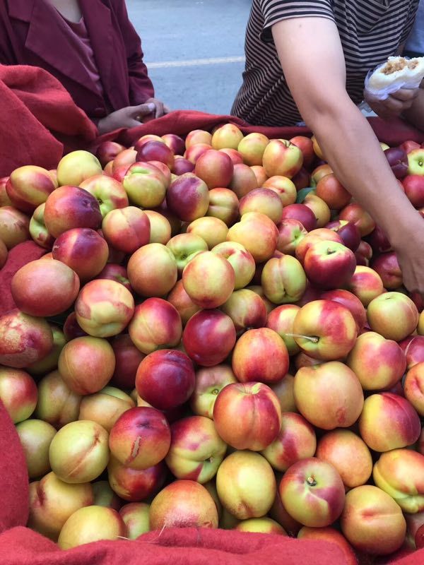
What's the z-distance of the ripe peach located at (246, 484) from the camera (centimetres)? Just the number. 60.7
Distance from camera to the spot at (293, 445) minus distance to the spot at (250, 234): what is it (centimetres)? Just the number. -11.2
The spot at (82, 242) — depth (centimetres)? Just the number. 67.7
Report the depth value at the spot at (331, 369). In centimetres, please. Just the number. 64.9
